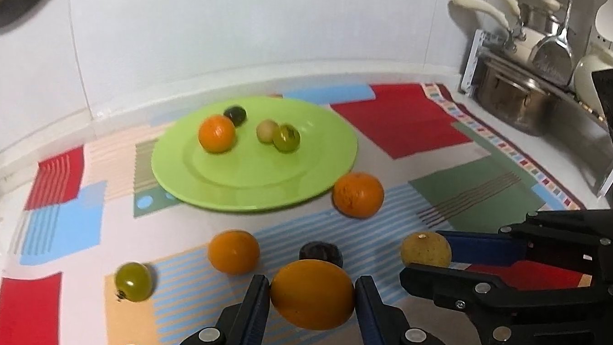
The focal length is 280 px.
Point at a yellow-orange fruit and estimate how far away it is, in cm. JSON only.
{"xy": [312, 294], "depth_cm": 11.2}
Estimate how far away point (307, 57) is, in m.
0.380
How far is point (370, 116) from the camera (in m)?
0.382
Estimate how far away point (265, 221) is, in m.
0.227
